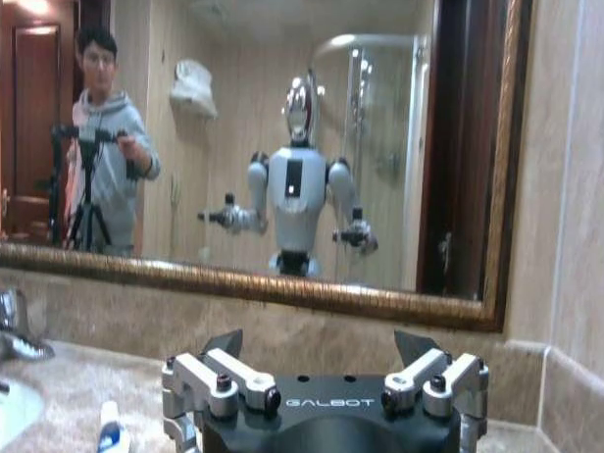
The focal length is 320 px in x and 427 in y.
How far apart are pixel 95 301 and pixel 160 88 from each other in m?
1.764

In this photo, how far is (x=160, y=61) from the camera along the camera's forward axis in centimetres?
221.5

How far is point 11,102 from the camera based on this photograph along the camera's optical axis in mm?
2036

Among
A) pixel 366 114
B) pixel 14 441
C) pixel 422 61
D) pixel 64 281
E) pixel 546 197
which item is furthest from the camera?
pixel 366 114

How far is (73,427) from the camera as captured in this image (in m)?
0.522

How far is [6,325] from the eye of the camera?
67.7cm

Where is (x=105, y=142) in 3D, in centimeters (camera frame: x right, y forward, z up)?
(-95.8, 156.3, 30.6)

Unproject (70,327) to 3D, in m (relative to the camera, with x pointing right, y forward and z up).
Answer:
(-0.563, 0.770, -0.185)

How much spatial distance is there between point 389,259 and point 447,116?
1026 millimetres

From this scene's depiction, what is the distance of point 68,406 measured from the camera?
56.6 centimetres

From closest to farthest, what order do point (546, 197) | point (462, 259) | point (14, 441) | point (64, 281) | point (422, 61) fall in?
point (14, 441) → point (546, 197) → point (64, 281) → point (462, 259) → point (422, 61)

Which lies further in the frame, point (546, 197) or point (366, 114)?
point (366, 114)

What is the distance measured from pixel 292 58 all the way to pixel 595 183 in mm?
2620

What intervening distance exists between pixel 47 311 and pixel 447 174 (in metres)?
1.574

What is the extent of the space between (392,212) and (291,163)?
1237 mm

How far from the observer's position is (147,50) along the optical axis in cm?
209.8

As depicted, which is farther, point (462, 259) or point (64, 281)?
point (462, 259)

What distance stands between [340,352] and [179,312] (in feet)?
1.207

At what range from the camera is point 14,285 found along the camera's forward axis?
789mm

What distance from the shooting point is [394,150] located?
2.392 metres

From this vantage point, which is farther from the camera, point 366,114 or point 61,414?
point 366,114

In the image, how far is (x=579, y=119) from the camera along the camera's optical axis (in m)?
0.588

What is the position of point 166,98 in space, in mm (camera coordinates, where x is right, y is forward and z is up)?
(-969, 2301, 684)
